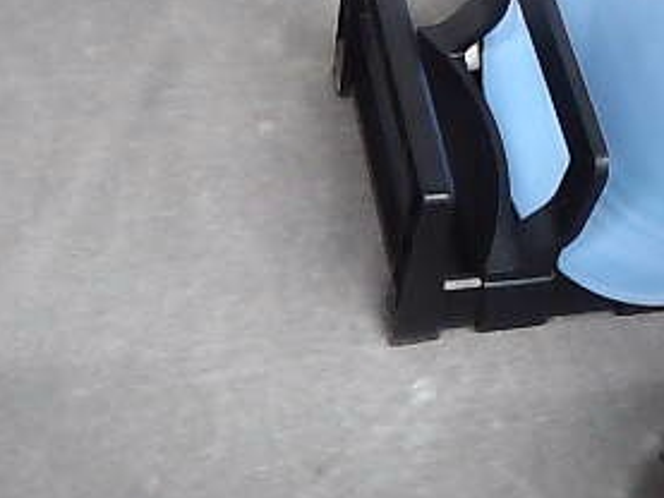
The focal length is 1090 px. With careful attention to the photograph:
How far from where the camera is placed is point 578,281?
339 mm

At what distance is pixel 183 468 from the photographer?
1.086ft

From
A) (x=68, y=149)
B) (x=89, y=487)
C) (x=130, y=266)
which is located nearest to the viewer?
(x=89, y=487)

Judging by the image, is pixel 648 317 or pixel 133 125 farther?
pixel 133 125

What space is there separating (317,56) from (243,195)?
0.073 m

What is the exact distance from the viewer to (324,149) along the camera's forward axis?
0.403 m

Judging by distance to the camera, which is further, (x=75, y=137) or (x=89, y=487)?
(x=75, y=137)

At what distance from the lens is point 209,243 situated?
37.7cm

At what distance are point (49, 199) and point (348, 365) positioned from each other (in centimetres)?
11.8

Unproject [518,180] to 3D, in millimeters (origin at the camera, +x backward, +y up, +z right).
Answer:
(-368, 23, 64)

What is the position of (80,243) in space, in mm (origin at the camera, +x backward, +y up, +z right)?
(-373, 2, -83)

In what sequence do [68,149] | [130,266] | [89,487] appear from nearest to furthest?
[89,487]
[130,266]
[68,149]

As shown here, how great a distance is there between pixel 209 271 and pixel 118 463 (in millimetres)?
73

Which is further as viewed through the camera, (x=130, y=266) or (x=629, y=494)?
(x=130, y=266)

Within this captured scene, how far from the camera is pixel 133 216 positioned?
0.381 meters

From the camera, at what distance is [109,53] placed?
0.421 m

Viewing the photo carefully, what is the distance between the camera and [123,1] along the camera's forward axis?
1.431 feet

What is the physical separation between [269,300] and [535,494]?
10.8cm

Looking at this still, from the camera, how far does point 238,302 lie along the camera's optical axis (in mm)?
364

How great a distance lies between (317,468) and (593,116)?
13.5cm

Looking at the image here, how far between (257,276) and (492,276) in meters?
0.080

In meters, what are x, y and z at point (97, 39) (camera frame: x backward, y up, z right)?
(-0.425, 0.079, -0.088)

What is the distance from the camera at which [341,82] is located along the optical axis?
0.414m
